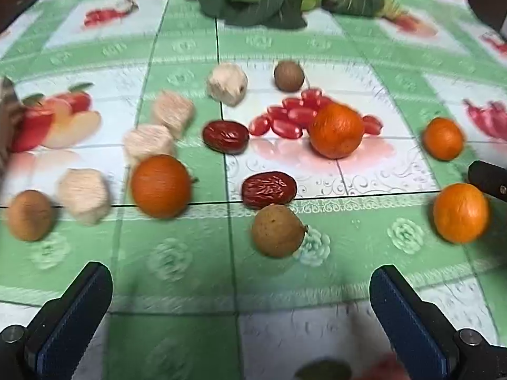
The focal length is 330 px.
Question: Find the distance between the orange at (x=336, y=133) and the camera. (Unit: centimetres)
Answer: I'd say 17.5 cm.

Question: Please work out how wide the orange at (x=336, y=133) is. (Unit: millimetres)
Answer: My estimate is 30 mm.

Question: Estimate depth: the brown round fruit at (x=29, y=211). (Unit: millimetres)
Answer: Close to 140 mm.

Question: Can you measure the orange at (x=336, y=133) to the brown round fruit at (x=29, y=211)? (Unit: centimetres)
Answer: Best guess: 17.1 cm.

